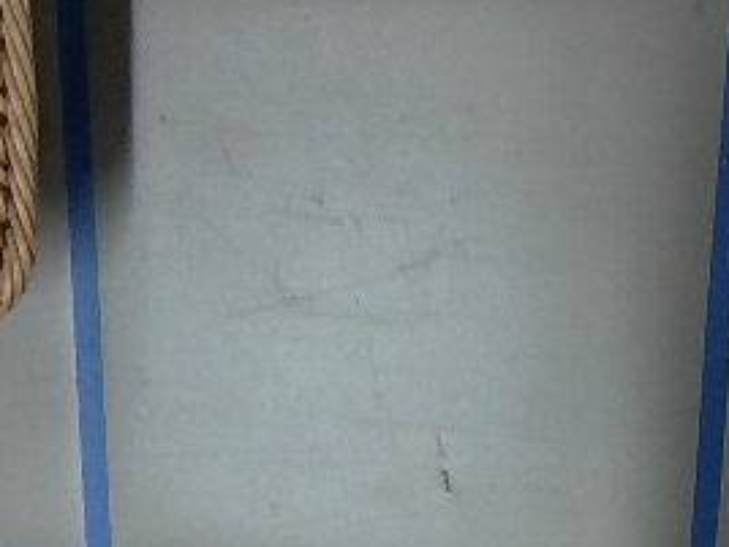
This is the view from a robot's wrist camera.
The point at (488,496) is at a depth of 48.5 cm.
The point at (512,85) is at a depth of 45.0 cm.
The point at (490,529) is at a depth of 48.8 cm.
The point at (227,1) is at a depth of 46.0 cm.
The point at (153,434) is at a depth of 50.1 cm.
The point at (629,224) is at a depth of 45.4 cm.
